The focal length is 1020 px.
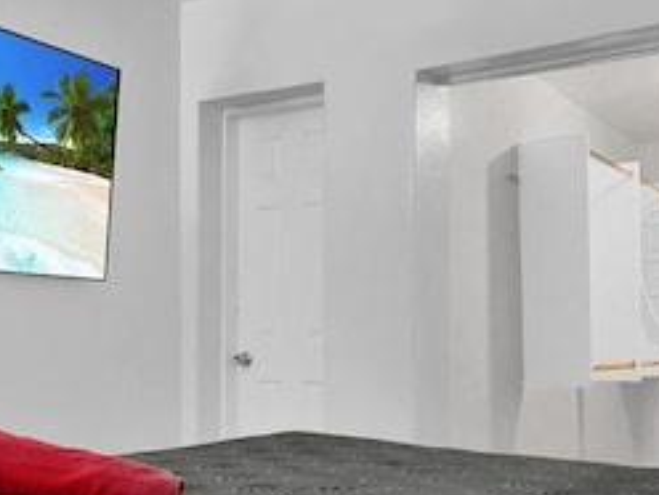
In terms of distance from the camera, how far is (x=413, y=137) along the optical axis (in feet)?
13.0

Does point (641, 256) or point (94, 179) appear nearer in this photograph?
point (94, 179)

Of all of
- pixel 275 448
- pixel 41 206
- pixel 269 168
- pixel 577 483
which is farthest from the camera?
pixel 269 168

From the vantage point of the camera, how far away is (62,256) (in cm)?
377

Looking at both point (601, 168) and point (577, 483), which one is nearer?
point (577, 483)

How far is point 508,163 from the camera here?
507cm

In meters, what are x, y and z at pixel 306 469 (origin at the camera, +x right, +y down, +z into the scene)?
(-0.05, 0.48, 2.15)

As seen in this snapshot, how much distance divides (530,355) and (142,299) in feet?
6.33

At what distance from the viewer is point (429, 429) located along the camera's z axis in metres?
3.90

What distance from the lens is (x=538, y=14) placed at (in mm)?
3756

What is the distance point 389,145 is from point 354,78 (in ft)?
1.06

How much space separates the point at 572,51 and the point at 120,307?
1.98 metres

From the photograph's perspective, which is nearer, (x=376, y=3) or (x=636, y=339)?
(x=376, y=3)

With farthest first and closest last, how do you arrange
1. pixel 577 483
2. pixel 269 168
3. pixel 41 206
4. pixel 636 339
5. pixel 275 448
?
pixel 636 339, pixel 269 168, pixel 41 206, pixel 275 448, pixel 577 483

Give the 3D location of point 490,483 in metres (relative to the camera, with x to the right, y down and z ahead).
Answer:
(0.32, 0.47, 2.01)

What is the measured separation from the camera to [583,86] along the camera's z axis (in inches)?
223

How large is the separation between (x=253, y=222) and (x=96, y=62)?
1.02 meters

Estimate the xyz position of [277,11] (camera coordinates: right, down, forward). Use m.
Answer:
(-0.22, -0.98, 4.35)

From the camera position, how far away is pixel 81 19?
4.03m

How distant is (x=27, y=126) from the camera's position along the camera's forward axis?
365cm

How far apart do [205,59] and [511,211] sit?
5.52ft

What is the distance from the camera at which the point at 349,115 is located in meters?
4.14

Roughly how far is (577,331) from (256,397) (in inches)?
62.4
